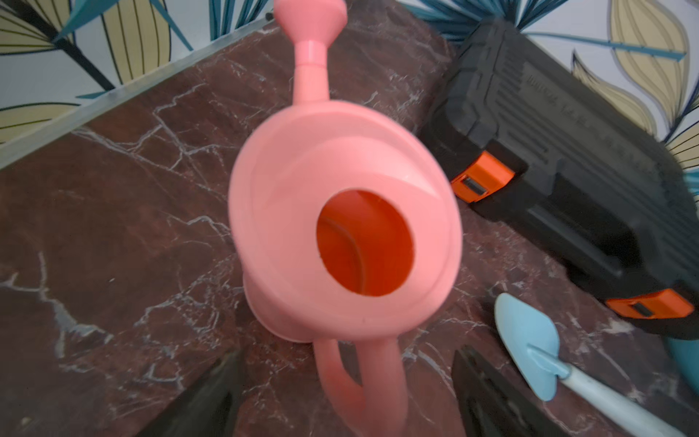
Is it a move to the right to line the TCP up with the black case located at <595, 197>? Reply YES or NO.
YES
